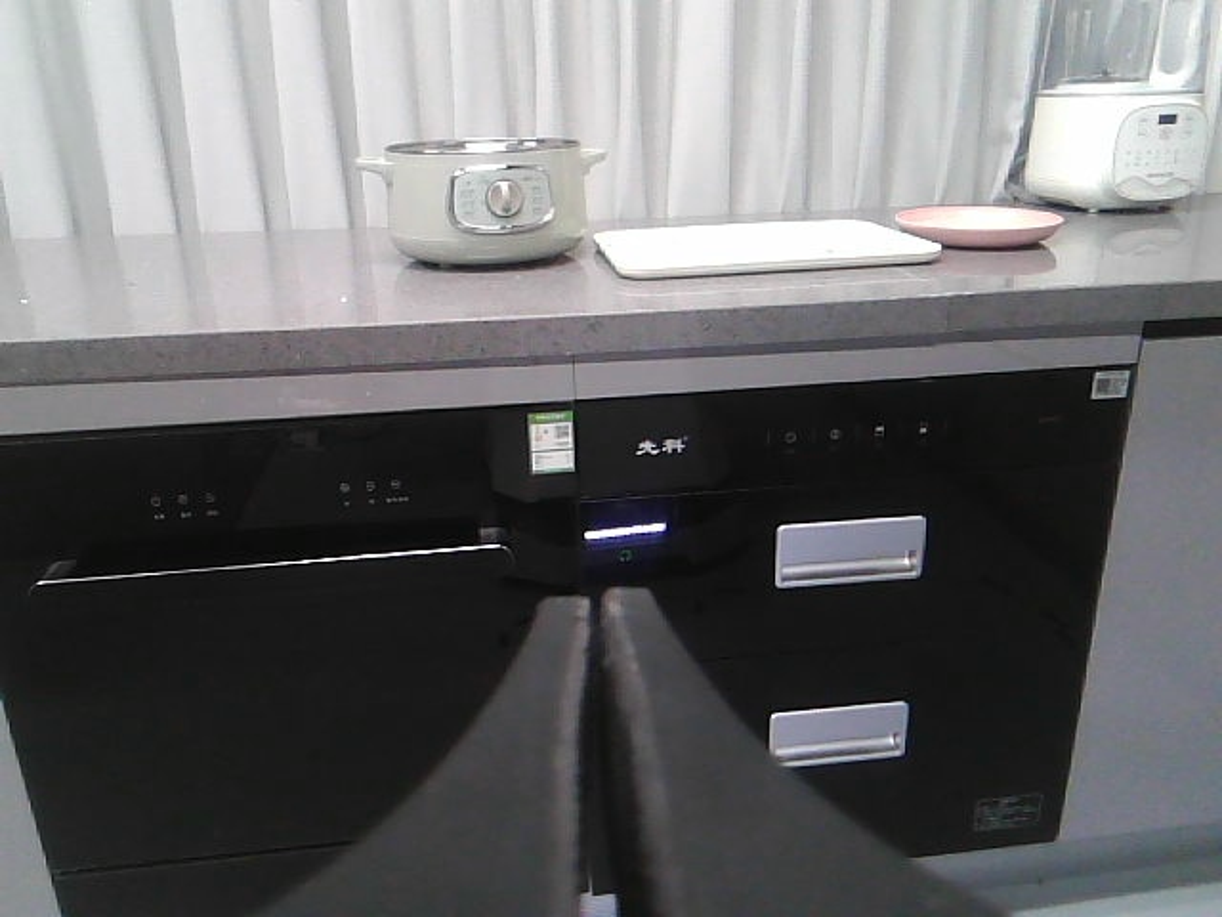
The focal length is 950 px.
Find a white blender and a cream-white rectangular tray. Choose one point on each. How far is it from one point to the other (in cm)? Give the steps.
White blender: pixel (1117, 142), depth ≈ 133.5 cm
Cream-white rectangular tray: pixel (791, 243), depth ≈ 120.1 cm
Offset in the image plane ≈ 51.0 cm
Depth offset = 133.5 − 120.1 = 13.4 cm
Straight-line distance = √(offset in the image plane² + depth offset²) = √(51.0² + 13.4²) = 52.7 cm
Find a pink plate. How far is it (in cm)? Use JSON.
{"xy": [974, 224], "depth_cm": 123.8}
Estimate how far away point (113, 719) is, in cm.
97.7
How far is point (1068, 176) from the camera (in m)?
1.407
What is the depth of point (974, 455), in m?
1.008
